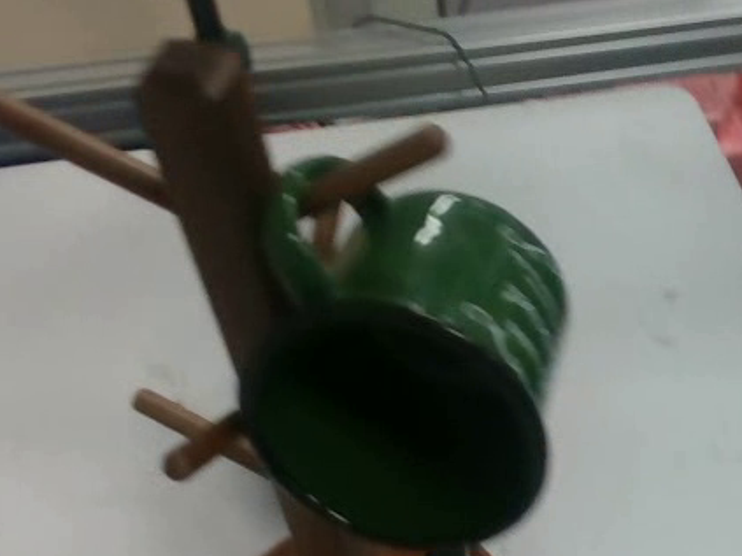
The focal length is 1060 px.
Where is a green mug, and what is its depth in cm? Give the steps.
Pixel: (390, 404)
Endpoints: (376, 539), (426, 192)
Size in pixels = √((426 - 376)² + (539 - 192)²) = 351 px
Physical size ≈ 10.8 cm
Distance from the camera = focal length · physical size / size in pixels = 1060 · 10.8 / 351 = 32.6 cm
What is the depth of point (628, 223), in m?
0.735
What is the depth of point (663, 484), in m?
0.577
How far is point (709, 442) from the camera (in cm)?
59.6
